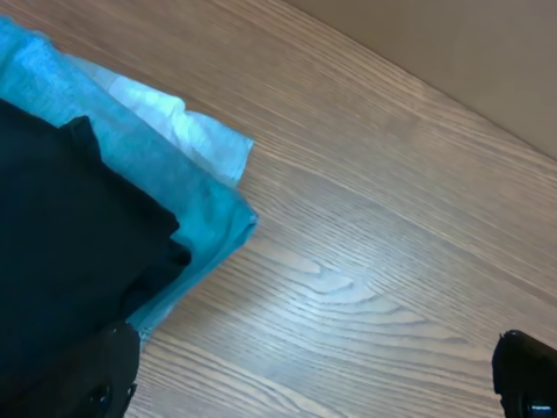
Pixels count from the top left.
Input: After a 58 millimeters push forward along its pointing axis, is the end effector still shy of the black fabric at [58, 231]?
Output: Yes.
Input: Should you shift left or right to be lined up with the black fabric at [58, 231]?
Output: Left.
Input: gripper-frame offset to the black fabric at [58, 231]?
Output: 161 millimeters to the left, then 42 millimeters down, then 131 millimeters forward.
